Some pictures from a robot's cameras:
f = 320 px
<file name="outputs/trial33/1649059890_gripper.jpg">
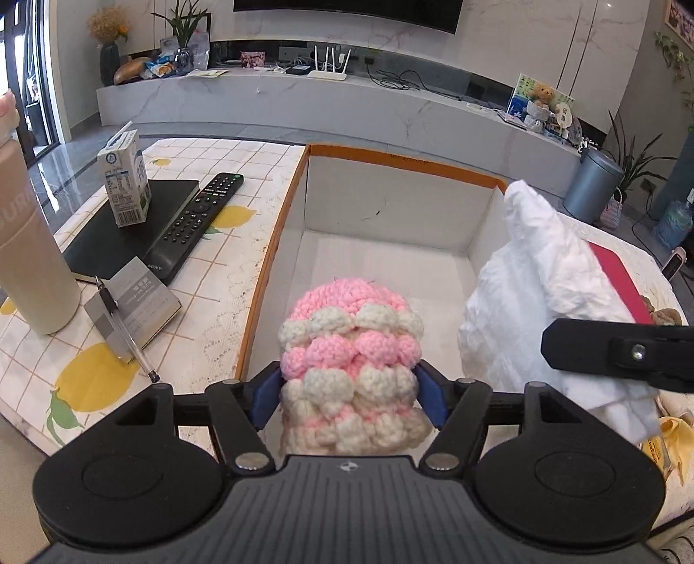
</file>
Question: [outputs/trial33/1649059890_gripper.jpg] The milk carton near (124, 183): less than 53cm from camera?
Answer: yes

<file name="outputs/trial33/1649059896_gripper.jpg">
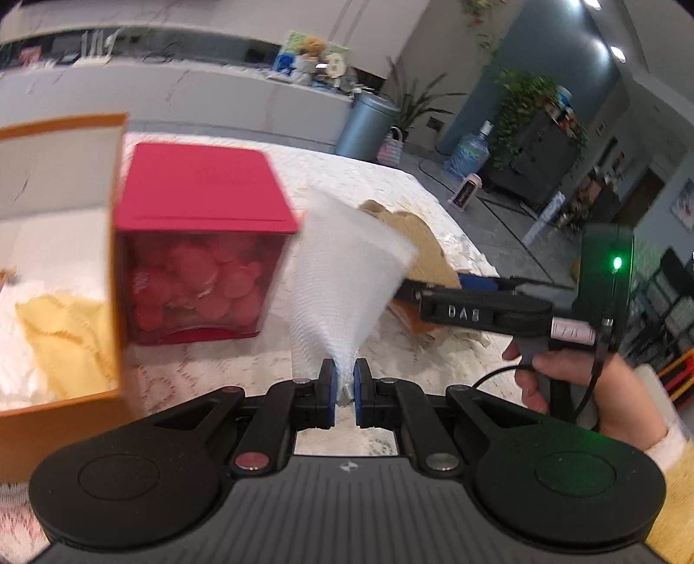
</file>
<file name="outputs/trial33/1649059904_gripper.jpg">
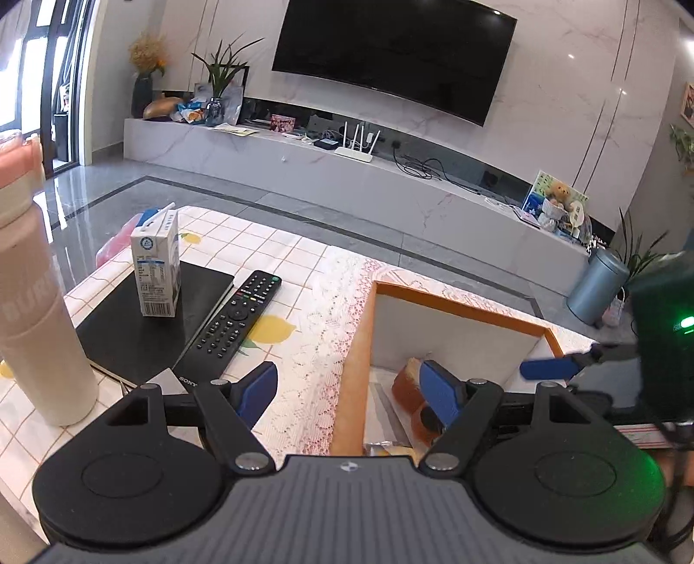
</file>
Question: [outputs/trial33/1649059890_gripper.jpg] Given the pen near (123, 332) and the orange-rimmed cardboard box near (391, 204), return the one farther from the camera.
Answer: the orange-rimmed cardboard box

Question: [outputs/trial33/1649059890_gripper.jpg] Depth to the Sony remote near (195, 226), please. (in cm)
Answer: 35.9cm

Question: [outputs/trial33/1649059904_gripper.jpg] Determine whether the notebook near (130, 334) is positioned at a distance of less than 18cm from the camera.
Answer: no

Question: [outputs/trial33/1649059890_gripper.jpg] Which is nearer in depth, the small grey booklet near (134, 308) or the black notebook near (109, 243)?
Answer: the small grey booklet

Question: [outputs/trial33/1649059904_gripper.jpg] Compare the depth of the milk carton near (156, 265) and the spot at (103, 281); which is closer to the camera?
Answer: the milk carton near (156, 265)

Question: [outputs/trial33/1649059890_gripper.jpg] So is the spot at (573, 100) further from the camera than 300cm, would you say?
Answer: no

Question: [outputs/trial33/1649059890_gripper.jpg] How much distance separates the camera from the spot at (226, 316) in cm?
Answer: 29.5cm

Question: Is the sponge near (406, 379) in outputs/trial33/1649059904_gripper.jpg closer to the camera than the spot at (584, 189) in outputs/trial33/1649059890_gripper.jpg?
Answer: yes

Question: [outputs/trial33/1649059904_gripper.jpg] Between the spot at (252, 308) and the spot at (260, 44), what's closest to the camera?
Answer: the spot at (252, 308)

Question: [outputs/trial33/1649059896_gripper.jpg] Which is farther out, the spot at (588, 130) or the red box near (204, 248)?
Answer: the spot at (588, 130)

